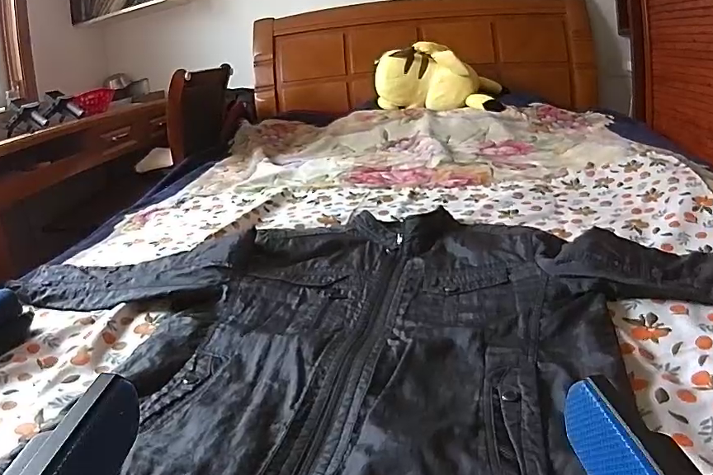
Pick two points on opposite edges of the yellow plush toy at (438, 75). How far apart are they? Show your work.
Real size: about 38.3 cm
Endpoints: (374, 75), (479, 76)
Size in the image = sqrt((479 - 374)^2 + (76 - 75)^2) = 105 px
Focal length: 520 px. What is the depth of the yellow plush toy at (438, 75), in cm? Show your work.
Distance = focal length * real size / size in the image = 520 * 38.3 / 105 = 189.7 cm
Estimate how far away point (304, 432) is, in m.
0.382
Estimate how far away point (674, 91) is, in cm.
131.9
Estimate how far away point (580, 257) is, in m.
0.592
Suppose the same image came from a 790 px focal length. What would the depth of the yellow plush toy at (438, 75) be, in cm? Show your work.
Distance = focal length * real size / size in the image = 790 * 38.3 / 105 = 288.2 cm
